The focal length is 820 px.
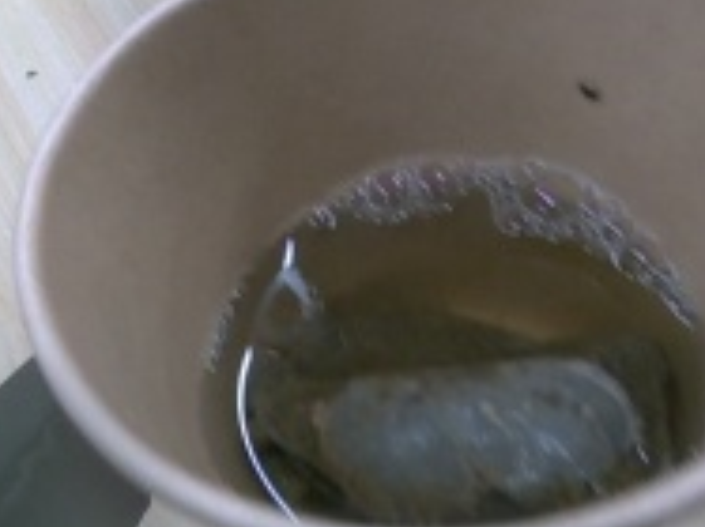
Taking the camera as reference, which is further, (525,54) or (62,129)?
(525,54)

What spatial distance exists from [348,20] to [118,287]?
0.150 ft

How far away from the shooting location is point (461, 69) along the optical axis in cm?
10.6

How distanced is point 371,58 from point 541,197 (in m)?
0.029

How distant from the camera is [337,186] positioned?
9.8 centimetres

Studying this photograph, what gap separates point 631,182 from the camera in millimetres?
87

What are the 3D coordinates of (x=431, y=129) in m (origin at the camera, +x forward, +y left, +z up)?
(0.095, -0.009, 0.015)

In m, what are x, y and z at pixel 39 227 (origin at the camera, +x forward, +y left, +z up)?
(0.076, 0.028, 0.003)

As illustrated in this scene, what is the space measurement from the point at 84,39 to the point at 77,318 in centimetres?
18.2

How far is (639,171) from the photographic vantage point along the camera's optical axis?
0.085 m

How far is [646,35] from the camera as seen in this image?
0.298 feet

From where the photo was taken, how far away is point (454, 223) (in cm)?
9.6

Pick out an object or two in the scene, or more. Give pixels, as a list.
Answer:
- teabag (469, 431)
- paper cup (458, 269)

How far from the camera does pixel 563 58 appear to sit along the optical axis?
0.327 feet

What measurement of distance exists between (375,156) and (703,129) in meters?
0.037

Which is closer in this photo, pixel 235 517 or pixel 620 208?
pixel 235 517

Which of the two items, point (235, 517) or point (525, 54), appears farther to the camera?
point (525, 54)

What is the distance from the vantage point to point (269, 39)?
0.320 feet
